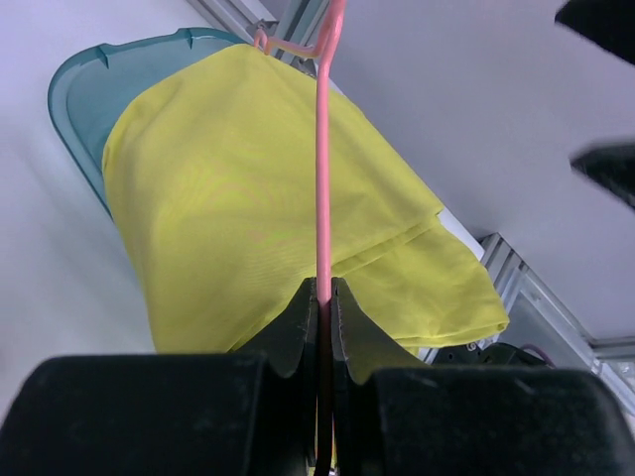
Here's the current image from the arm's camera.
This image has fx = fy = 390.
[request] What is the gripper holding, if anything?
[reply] A thin pink rod-like object
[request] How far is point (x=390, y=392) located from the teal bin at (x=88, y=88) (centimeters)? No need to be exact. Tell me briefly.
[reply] Straight-line distance, point (x=390, y=392) to the teal bin at (x=88, y=88): 53 centimeters.
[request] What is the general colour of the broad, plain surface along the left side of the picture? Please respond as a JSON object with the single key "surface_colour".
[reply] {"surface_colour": "light grey"}
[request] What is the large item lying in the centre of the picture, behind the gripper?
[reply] A piece of yellow fabric
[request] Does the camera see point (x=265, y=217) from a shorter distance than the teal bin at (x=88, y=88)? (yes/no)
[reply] Yes.
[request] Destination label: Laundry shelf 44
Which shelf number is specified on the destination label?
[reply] The destination label specifies shelf 44.
